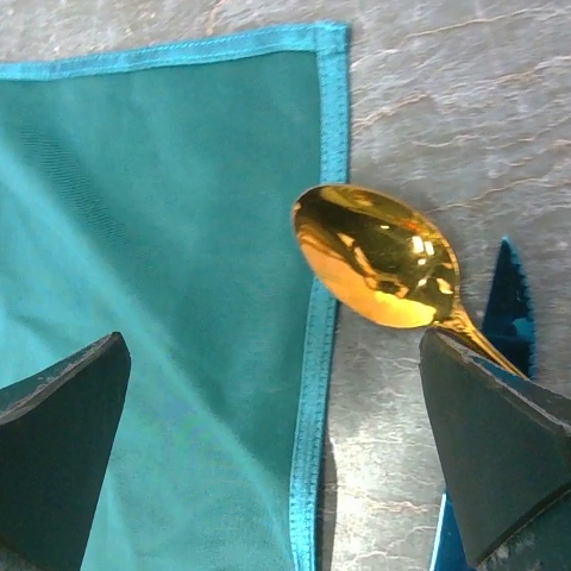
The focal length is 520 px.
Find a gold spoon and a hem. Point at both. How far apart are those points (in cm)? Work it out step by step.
Gold spoon: pixel (377, 255), depth: about 14.6 cm
Hem: pixel (317, 358), depth: about 17.3 cm
Gap across the image: about 3.6 cm
Depth gap = 17.3 - 14.6 = 2.7 cm
Total distance = sqrt(gap across the image^2 + depth gap^2) = sqrt(3.6^2 + 2.7^2) = 4.5 cm
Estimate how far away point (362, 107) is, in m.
0.165
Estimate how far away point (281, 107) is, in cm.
17.8
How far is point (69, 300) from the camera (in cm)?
23.0
